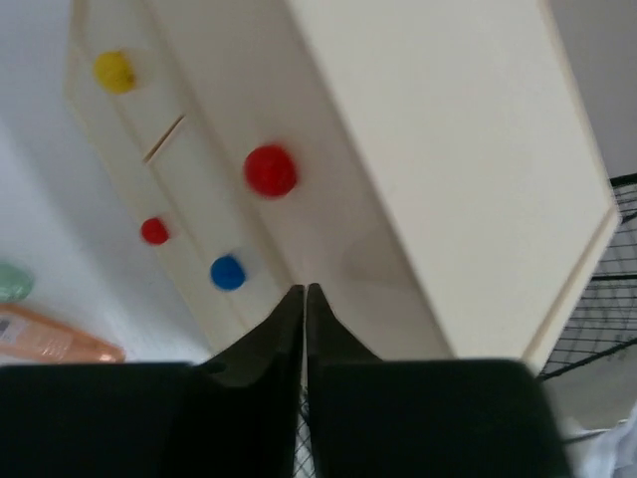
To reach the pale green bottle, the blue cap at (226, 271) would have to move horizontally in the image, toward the left.
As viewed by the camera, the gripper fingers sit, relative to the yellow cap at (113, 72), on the right.
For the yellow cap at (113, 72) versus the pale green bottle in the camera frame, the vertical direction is up.
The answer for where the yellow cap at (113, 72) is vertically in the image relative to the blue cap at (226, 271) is up.
